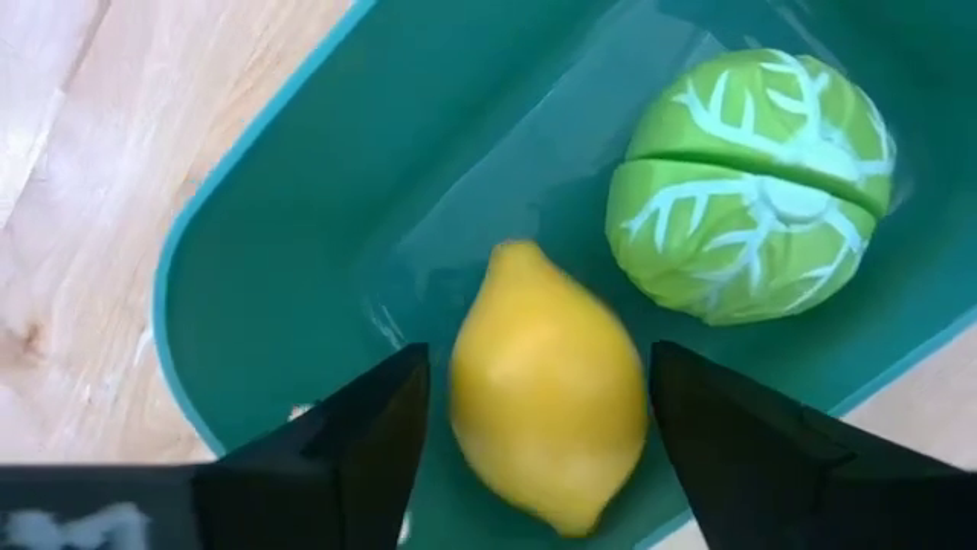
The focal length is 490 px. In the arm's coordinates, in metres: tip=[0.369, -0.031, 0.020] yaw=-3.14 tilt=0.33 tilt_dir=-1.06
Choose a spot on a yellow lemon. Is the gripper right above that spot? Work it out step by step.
Yellow lemon: at (542, 388)
Where the gripper would land: (539, 361)
Gap right in the picture ≈ 0.002 m
Gap up in the picture ≈ 0.000 m
Picture right, in the arm's axes = (cos(yaw), sin(yaw)) = (cos(-3.14), sin(-3.14)) = (-1.000, -0.002)
Picture up, in the arm's axes = (-sin(yaw), cos(yaw)) = (0.002, -1.000)
Move = gap right × picture right + gap up × picture up = 0.002 × (-1.000, -0.002) + 0.000 × (0.002, -1.000) = (-0.002, 0.000) m
Target = tip + move = (0.369, -0.031) + (-0.002, 0.000) = (0.367, -0.031) m
Distance to move = √((-0.002)² + 0.000²) = 0.002 m
Lined up (within 0.02 m)? 0.002 < 0.02, so yes
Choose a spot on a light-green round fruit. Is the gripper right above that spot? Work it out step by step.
Light-green round fruit: at (748, 184)
Where the gripper would land: (539, 361)
Gap right in the picture ≈ 0.035 m
Gap up in the picture ≈ 0.036 m
Picture right, in the arm's axes = (cos(yaw), sin(yaw)) = (cos(-3.14), sin(-3.14)) = (-1.000, -0.002)
Picture up, in the arm's axes = (-sin(yaw), cos(yaw)) = (0.002, -1.000)
Move = gap right × picture right + gap up × picture up = 0.035 × (-1.000, -0.002) + 0.036 × (0.002, -1.000) = (-0.035, -0.036) m
Target = tip + move = (0.369, -0.031) + (-0.035, -0.036) = (0.334, -0.067) m
Distance to move = √((-0.035)² + (-0.036)²) = 0.050 m
Lined up (within 0.02 m)? 0.050 ≥ 0.02, so no
